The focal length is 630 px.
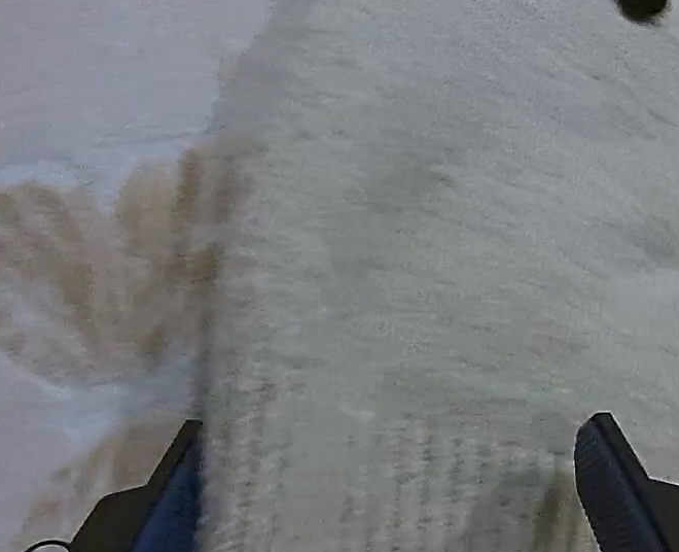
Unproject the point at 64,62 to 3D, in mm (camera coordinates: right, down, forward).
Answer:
(-77, -58, 156)

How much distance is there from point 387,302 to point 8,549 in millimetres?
101

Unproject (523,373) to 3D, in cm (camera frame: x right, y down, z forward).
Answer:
(4.0, 2.2, 13.5)

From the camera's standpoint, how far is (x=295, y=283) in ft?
0.41

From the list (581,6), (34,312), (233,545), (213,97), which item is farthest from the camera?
(581,6)

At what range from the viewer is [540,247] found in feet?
0.49

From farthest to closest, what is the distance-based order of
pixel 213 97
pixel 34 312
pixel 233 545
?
pixel 213 97
pixel 34 312
pixel 233 545

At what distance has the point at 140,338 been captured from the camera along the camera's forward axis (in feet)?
0.44

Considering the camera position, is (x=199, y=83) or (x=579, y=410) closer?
(x=579, y=410)

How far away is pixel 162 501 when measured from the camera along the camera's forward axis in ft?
0.31

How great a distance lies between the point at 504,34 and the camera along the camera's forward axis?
17.1 centimetres

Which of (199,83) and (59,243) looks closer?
(59,243)

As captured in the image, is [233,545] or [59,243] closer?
[233,545]

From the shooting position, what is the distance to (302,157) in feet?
0.44

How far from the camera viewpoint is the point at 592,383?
13.7cm

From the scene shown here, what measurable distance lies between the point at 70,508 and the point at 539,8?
18.9 cm

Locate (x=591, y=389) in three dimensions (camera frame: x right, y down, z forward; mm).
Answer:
(57, 26, 136)

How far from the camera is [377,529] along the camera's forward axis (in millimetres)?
117

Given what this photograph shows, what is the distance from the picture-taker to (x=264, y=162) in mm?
132

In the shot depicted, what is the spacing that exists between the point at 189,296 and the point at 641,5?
0.583 feet

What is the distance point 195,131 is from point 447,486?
103 millimetres

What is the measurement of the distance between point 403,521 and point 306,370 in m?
0.04

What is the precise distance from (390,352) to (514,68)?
0.09m
